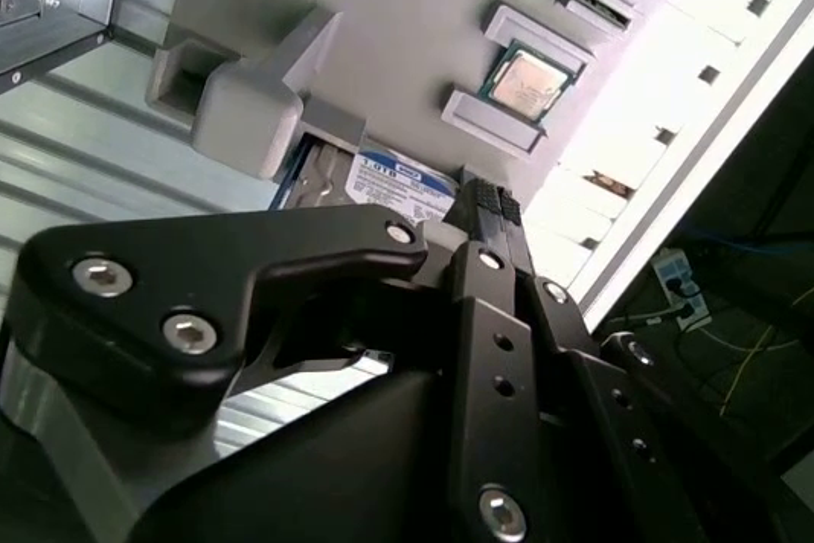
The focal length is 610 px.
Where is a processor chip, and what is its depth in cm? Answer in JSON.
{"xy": [528, 84], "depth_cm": 31.6}
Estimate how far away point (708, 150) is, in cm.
35.5
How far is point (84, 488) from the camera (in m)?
0.066
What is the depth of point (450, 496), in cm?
6.5
